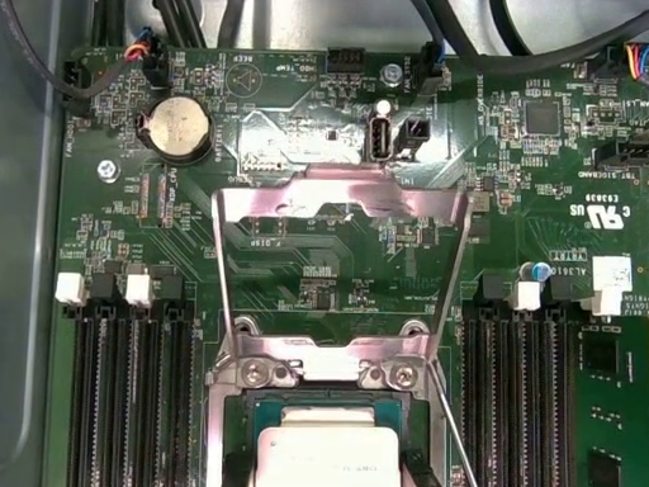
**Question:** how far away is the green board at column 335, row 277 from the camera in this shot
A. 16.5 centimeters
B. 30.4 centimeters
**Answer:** A

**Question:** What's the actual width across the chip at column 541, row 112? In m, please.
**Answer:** 0.012 meters

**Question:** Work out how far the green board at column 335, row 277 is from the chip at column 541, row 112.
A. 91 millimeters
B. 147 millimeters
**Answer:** A

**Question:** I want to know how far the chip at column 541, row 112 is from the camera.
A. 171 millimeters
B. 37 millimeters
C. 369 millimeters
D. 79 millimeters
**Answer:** A

